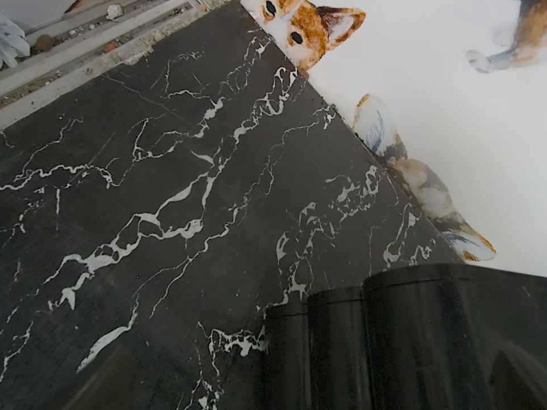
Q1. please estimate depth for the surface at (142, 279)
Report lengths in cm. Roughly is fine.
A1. It's about 30 centimetres away.

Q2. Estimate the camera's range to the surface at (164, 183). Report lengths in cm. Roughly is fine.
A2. 33 centimetres from the camera.

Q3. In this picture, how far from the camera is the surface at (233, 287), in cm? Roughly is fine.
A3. 33 centimetres, roughly.

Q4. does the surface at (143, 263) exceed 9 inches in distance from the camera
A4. yep

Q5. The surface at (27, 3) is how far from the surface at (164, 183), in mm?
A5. Approximately 183 millimetres.

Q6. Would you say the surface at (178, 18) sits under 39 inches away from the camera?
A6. yep

